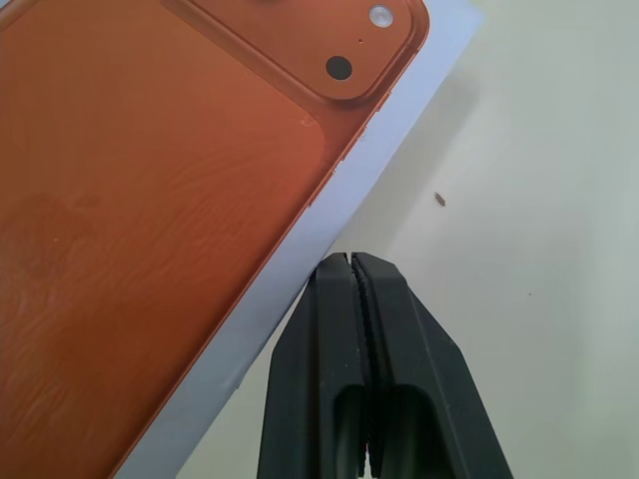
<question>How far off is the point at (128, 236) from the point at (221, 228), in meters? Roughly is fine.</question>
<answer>0.02</answer>
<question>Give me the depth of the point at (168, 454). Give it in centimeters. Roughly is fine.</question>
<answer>8</answer>
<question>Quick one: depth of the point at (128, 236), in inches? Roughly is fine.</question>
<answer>4</answer>
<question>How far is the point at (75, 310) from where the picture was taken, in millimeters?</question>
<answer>85</answer>
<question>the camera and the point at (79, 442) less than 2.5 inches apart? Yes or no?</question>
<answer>no</answer>
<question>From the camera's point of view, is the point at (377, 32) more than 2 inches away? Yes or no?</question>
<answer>yes</answer>
